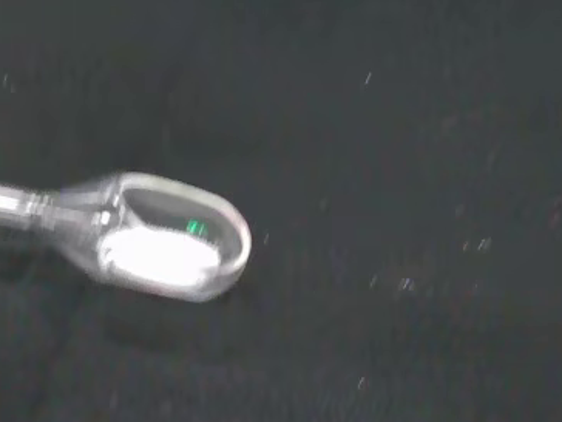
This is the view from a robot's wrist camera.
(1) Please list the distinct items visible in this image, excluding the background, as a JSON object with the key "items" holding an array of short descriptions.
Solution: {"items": ["clear, rounded vessel with a narrow neck", "bright white material or area inside the vessel"]}
(2) From this vantage point, how far off is the surface at (539, 65), in cm?
Solution: 45.6 centimetres.
(3) Please identify which of the surface at (362, 413) and the surface at (110, 112) is nearest the camera.
Solution: The surface at (362, 413).
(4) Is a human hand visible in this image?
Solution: No, none is visible.
(5) Give me the range from the camera to the surface at (513, 339). Report lengths in cm.
Solution: 32.3 centimetres.
(6) Range to the weighing funnel @ (102, 237), in cm?
Solution: 31.5 centimetres.
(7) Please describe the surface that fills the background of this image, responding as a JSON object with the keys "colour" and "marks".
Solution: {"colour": "dark grey to black", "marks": "small, scattered light specks"}
